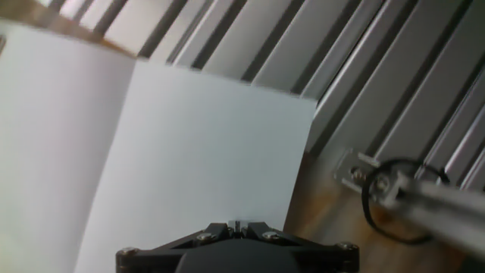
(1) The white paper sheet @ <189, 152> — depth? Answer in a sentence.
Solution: I'd estimate 27.4 cm.
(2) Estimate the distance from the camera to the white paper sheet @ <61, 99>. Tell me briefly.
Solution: Depth: 26.9 cm.
